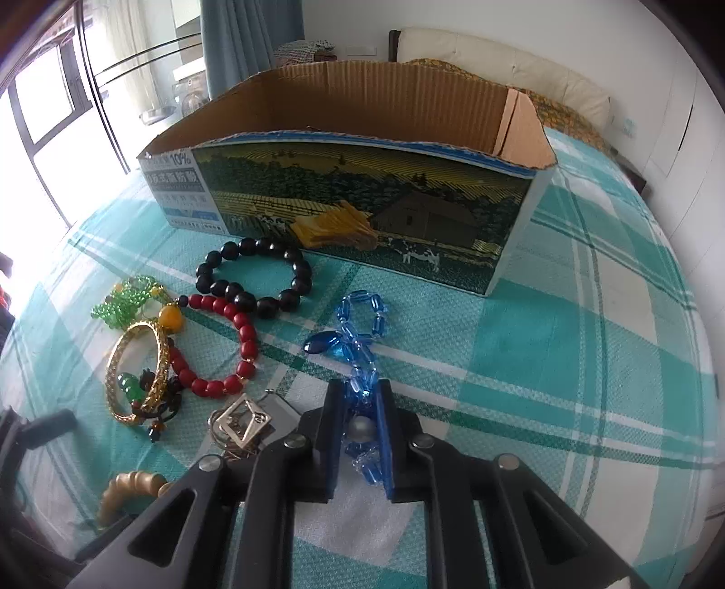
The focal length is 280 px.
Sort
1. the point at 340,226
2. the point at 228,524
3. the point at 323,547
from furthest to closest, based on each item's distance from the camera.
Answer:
1. the point at 340,226
2. the point at 323,547
3. the point at 228,524

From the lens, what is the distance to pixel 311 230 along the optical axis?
0.523ft

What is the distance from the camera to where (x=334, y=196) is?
131 millimetres

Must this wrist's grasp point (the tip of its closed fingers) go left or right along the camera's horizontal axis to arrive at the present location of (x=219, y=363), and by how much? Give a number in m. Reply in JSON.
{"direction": "left", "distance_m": 0.077}

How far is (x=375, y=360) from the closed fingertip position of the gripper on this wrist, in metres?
0.017

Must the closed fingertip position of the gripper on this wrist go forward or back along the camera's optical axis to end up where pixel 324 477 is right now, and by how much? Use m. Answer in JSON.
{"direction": "back", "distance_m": 0.062}

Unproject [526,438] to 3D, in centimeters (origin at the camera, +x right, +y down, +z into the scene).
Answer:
(8.4, 6.2, 10.9)

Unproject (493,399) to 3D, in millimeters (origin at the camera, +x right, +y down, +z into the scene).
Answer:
(68, 43, 122)

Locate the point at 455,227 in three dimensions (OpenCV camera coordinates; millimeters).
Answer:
(47, -41, 123)

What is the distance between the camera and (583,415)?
0.110m

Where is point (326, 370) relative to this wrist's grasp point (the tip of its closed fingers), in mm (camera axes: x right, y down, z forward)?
(-16, -8, 6)

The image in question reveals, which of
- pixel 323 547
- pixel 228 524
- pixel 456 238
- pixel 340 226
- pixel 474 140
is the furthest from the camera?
pixel 474 140

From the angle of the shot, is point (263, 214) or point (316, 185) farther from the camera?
point (263, 214)

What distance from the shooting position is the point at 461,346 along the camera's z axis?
138mm

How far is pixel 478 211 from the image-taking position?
110 mm

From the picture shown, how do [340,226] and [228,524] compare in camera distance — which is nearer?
[228,524]

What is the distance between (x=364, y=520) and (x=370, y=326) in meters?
0.097

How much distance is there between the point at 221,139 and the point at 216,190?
0.137ft

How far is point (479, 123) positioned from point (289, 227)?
0.223m

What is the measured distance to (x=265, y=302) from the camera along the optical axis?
14.5 centimetres

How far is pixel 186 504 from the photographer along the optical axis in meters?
0.050

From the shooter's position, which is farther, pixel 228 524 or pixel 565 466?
pixel 565 466

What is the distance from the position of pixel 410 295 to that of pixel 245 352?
9.5 cm

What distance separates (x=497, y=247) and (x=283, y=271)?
0.411ft

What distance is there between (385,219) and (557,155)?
377 millimetres

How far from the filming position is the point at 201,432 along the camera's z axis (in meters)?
0.117

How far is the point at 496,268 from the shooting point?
0.135 meters
